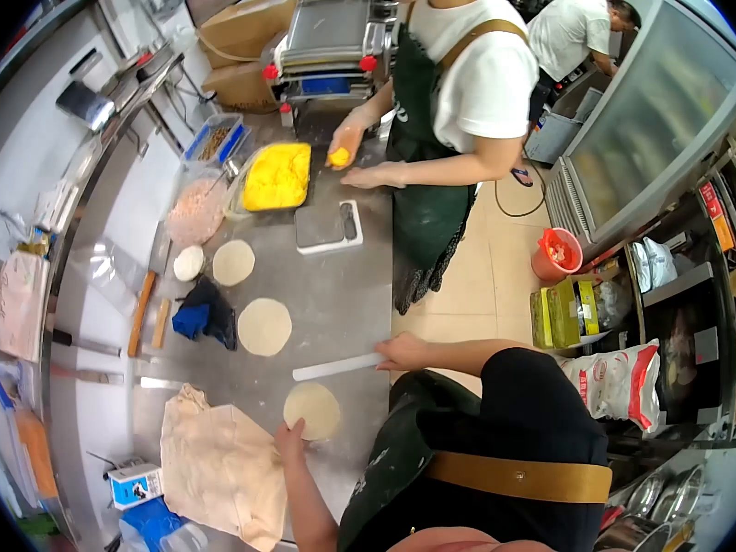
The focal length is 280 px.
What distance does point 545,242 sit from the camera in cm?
129.7

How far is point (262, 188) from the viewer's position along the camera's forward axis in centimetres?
77.0

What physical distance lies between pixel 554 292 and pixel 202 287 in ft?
5.041

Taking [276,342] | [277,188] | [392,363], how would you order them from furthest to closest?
[277,188] > [276,342] > [392,363]

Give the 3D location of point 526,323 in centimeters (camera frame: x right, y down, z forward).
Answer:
(88.2, 26.4, 138.7)

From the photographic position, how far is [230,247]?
0.730m

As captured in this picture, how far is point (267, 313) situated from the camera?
0.679 m

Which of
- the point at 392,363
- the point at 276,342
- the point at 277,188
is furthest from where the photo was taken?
the point at 277,188

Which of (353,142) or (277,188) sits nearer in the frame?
(353,142)

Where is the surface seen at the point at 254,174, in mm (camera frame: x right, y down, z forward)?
(-342, -305, 765)

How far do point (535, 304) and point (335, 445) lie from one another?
1313 mm

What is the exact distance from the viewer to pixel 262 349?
647mm

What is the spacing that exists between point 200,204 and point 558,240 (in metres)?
1.760

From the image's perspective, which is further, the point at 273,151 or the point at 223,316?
the point at 273,151

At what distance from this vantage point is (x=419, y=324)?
1.443 m

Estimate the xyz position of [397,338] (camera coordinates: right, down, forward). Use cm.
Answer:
(6.0, 13.0, 57.9)

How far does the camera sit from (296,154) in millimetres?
805

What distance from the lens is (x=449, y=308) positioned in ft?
4.774

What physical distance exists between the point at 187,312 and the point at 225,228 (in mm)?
272

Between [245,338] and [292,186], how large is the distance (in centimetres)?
45.0

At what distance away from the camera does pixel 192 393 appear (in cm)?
59.7

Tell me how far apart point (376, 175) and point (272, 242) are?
13.24 inches
